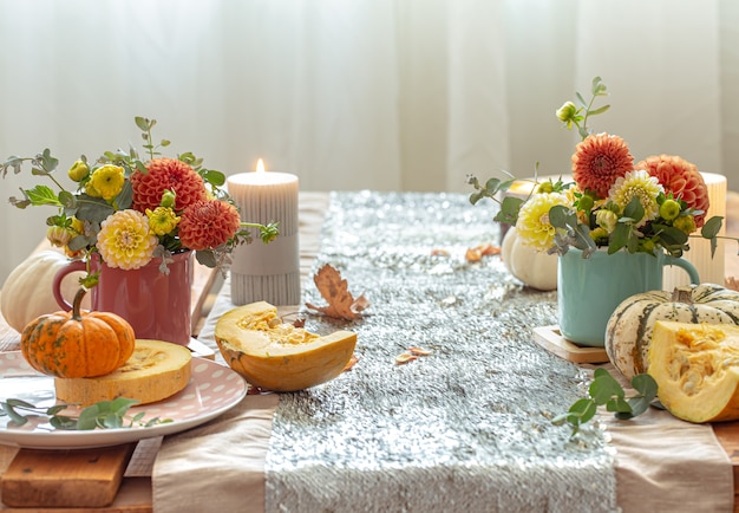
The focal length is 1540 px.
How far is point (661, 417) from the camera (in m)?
1.174
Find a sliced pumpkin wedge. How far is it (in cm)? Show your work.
Location: (280, 349)
Edge pixels: (215, 333), (345, 365)
Apparent size = √((345 - 215)² + (365 - 333)²) = 134 px
True size ≈ 10.6 cm
Depth = focal length · true size / apparent size = 1540 · 10.6 / 134 = 121.8 cm
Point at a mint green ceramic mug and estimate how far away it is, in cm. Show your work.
Location: (605, 289)
Edge pixels: (557, 312), (680, 258)
Apparent size = √((680 - 557)² + (312 - 258)²) = 134 px
True size ≈ 11.5 cm
Depth = focal length · true size / apparent size = 1540 · 11.5 / 134 = 132.2 cm
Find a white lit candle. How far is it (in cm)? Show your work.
Location: (274, 255)
Edge pixels: (260, 158), (268, 302)
Apparent size = √((268 - 260)² + (302 - 158)²) = 144 px
True size ≈ 14.1 cm
Depth = focal length · true size / apparent size = 1540 · 14.1 / 144 = 150.8 cm
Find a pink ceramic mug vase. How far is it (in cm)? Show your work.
Location: (142, 296)
Edge pixels: (54, 277), (189, 307)
Apparent size = √((189 - 54)² + (307 - 277)²) = 138 px
True size ≈ 11.8 cm
Depth = focal length · true size / apparent size = 1540 · 11.8 / 138 = 131.7 cm
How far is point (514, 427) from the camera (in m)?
1.156
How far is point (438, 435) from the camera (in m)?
1.142
